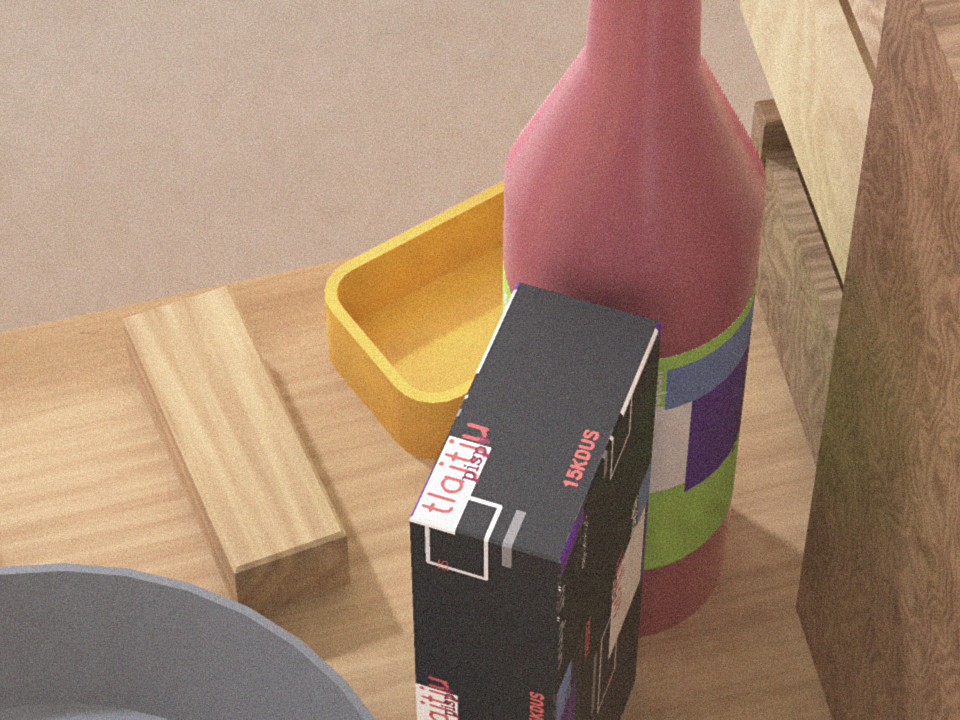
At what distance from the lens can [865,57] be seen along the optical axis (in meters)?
0.982

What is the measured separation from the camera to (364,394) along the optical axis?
1.029 m

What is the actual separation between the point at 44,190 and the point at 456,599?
1.668ft

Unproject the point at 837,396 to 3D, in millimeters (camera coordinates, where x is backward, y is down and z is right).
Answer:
(-876, 11, 107)

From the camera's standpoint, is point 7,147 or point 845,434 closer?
point 845,434

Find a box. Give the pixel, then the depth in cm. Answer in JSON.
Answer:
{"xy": [539, 520], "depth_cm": 77.1}

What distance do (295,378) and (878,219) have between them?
30.1 cm

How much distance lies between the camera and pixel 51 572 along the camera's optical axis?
3.072 feet

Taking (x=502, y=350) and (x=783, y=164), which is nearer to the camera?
(x=502, y=350)

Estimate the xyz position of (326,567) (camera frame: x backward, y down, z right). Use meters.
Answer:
(-0.972, 0.069, -0.051)

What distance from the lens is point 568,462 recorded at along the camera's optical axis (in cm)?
78.2

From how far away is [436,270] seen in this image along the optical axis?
1061 millimetres

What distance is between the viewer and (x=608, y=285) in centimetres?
82.9

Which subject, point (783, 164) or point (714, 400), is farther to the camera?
point (783, 164)

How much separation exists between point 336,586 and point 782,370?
0.176 metres

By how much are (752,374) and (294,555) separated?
0.613ft

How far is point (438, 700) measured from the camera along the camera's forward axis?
0.840 m

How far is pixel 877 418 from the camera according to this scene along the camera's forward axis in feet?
2.739
